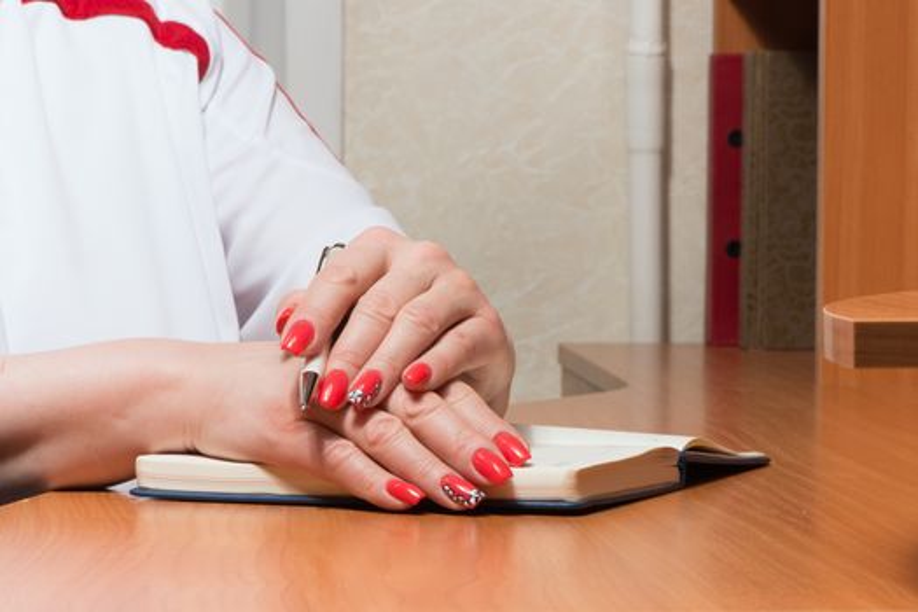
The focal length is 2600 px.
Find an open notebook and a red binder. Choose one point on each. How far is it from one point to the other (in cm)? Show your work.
Open notebook: pixel (530, 483), depth ≈ 122.7 cm
Red binder: pixel (724, 198), depth ≈ 263.9 cm
Difference across the image ≈ 30.5 cm
Depth difference = 263.9 - 122.7 = 141.2 cm
Straight-line distance = √(difference across the image² + depth difference²) = √(30.5² + 141.2²) = 144.5 cm
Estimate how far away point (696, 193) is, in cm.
276.5
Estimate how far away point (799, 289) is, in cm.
262.9
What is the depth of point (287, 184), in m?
1.690
